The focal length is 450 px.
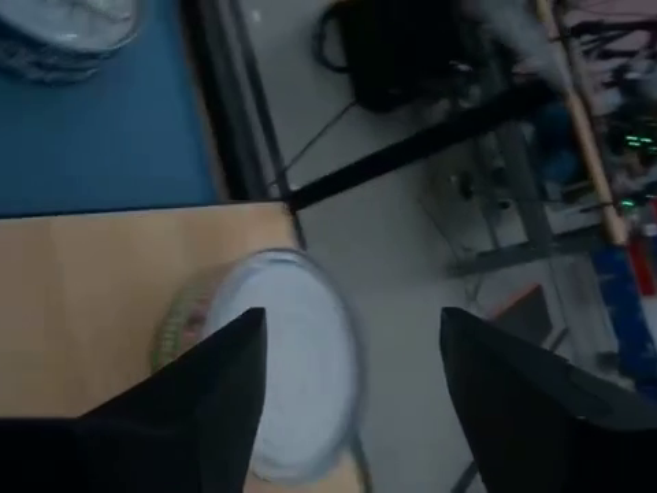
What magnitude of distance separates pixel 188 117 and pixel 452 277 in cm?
228.3

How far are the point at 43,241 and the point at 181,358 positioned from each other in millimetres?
92

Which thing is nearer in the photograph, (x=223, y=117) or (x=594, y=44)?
(x=223, y=117)

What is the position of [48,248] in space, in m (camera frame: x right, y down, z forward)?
(-0.089, 0.001, 0.137)

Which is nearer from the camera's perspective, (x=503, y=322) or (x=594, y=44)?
(x=594, y=44)

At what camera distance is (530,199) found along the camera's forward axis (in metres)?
2.317

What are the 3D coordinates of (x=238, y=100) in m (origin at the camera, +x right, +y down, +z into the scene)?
(-0.055, -0.088, 0.267)

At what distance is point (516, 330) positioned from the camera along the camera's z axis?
2862 millimetres

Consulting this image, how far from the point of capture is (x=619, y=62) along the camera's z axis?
2.419m

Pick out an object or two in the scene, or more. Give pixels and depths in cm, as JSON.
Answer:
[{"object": "tin", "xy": [278, 341], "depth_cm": 15.9}, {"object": "shelf", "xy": [19, 308], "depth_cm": 12.6}]

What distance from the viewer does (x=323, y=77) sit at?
206.3 cm

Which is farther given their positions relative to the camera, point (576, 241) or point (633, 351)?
point (633, 351)

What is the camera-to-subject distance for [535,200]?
90.65 inches

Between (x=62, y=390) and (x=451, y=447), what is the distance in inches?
81.31

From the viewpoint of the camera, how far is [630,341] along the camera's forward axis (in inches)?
146.18

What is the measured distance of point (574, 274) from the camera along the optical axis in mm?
3744

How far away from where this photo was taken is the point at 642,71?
8.093ft

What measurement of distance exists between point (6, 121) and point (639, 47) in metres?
3.111
